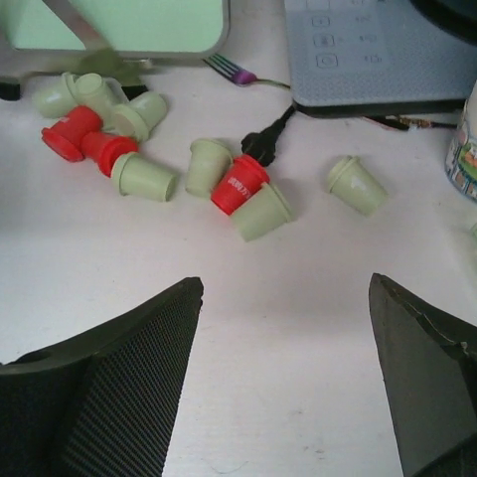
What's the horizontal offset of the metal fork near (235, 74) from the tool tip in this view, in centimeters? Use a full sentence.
The off-center distance of the metal fork near (235, 74) from the gripper centerline is 4.3 cm left.

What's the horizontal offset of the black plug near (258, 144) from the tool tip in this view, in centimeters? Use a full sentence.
The off-center distance of the black plug near (258, 144) from the gripper centerline is 1.6 cm left.

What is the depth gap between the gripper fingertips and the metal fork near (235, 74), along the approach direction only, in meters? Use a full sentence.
In the pointing direction, the distance still to close between the jaws and the metal fork near (235, 74) is 0.281 m.

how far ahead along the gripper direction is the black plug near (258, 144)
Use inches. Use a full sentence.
The axial distance from the jaws to the black plug near (258, 144) is 7.2 in.

